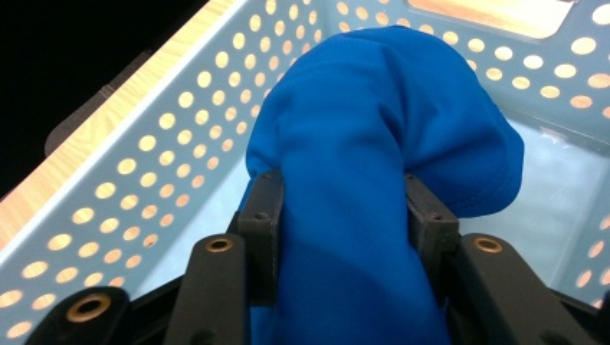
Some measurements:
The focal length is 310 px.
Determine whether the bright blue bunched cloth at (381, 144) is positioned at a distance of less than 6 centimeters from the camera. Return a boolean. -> False
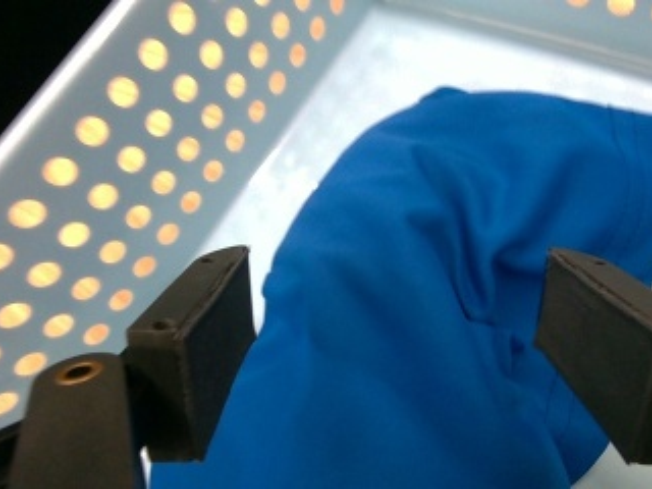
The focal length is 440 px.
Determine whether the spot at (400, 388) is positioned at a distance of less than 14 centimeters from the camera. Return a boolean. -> True
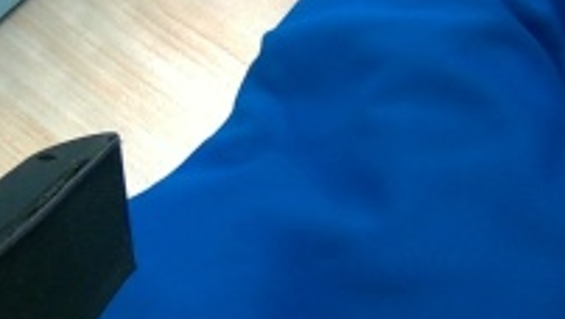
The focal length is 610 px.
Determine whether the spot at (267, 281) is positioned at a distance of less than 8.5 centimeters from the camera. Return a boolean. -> False
